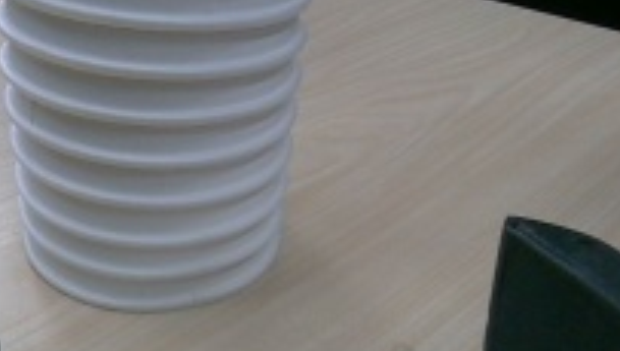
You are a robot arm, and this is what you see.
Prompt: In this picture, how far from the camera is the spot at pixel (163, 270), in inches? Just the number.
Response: 7.2

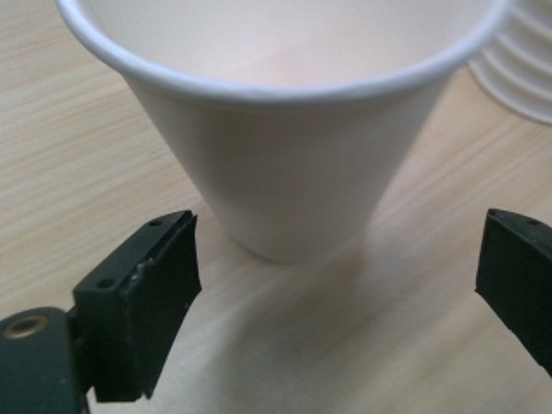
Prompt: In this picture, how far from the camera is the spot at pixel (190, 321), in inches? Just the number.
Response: 5.2

